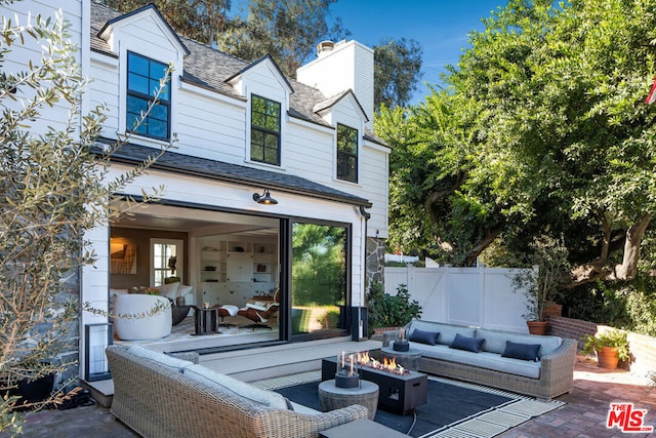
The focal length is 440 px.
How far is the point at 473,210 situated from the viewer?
1193 centimetres

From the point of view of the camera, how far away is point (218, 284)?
12.9m

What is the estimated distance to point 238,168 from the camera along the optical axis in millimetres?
8227

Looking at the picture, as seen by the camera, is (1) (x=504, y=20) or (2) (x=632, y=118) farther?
(1) (x=504, y=20)

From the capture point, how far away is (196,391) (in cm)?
348

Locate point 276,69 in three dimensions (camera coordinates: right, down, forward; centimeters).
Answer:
(-115, -332, 980)

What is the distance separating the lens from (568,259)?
37.9ft

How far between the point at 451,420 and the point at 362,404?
1259mm

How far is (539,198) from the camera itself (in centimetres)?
1048

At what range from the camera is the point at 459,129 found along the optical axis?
12.3m

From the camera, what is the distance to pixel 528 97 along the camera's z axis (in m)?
9.12

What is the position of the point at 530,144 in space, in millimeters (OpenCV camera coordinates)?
(4301, -1590, 9383)

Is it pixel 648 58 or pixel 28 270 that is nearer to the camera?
pixel 28 270

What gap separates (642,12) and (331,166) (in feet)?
21.6

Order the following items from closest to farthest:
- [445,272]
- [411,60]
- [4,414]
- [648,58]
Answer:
[4,414] → [648,58] → [445,272] → [411,60]

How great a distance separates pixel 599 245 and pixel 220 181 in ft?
32.0

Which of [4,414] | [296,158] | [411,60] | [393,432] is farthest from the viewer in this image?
[411,60]

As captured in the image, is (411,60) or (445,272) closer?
(445,272)

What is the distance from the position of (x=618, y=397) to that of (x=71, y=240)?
6.93 meters

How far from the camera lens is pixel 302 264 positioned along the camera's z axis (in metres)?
8.17

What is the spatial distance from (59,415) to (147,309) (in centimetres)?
261

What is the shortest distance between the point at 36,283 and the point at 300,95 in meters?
10.4

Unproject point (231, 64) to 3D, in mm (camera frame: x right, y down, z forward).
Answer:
(-2392, -3823, 10906)
